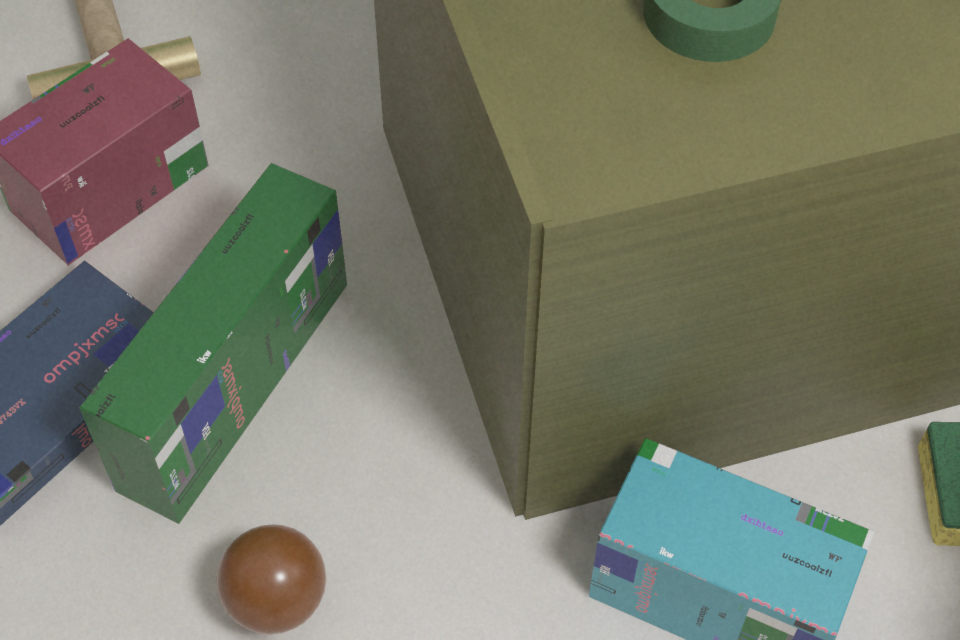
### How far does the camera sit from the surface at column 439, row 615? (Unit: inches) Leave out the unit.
31.5

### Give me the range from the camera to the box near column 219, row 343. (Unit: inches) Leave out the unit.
30.9

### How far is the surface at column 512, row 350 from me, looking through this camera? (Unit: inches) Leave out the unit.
28.4

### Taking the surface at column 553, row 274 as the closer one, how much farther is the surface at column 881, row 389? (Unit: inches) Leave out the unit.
7.4

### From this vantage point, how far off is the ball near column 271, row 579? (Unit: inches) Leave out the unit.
29.7

